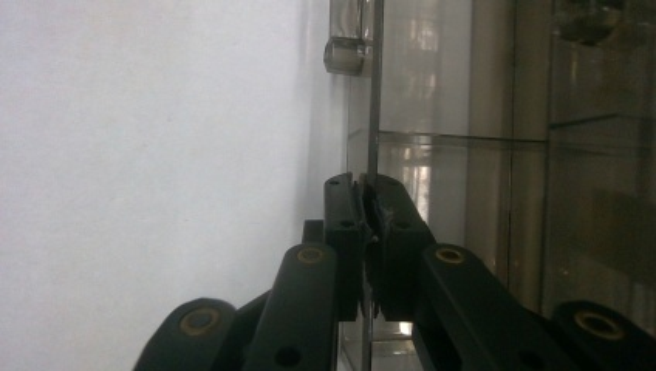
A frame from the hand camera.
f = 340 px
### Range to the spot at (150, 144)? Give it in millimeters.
It's roughly 105 millimeters from the lens.

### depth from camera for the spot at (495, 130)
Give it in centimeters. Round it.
Close to 12 centimeters.

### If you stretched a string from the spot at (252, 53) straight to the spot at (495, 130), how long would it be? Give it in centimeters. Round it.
9 centimeters

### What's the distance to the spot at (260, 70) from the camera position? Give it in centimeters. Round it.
11 centimeters or so.

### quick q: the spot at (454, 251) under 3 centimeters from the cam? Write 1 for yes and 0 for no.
0

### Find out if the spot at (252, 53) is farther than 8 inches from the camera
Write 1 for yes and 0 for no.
0

